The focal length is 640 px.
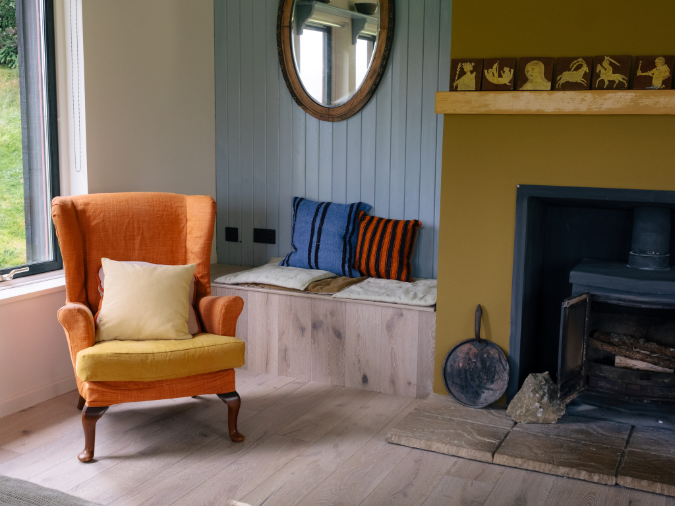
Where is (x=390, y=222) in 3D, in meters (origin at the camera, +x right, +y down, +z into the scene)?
(0.29, -0.17, 3.45)

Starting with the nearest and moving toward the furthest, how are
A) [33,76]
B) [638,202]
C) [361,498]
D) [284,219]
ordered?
[361,498], [638,202], [33,76], [284,219]

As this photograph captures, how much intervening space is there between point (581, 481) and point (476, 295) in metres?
0.86

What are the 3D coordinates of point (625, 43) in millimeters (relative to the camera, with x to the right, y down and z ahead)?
(1084, -791, 2418)

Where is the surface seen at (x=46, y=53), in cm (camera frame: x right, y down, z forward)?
(-136, -93, 297)

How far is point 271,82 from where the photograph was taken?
147 inches

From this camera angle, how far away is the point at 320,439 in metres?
2.55

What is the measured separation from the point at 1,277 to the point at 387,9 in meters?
2.30

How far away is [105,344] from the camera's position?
7.82ft

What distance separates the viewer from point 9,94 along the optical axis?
2854 mm

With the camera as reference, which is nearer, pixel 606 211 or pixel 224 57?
pixel 606 211

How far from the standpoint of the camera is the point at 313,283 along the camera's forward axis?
10.7 ft

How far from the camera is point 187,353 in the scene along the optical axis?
238cm

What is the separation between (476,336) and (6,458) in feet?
6.25

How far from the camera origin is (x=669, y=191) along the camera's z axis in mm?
2430

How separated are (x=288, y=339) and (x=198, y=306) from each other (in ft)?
2.11

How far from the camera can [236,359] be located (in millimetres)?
2483

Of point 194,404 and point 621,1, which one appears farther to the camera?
point 194,404

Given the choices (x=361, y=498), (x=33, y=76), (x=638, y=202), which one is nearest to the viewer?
(x=361, y=498)

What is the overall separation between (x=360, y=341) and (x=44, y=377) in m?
1.47

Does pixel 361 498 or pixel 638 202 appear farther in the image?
pixel 638 202

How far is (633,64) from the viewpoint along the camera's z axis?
2.41 metres

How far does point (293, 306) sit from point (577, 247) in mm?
1371
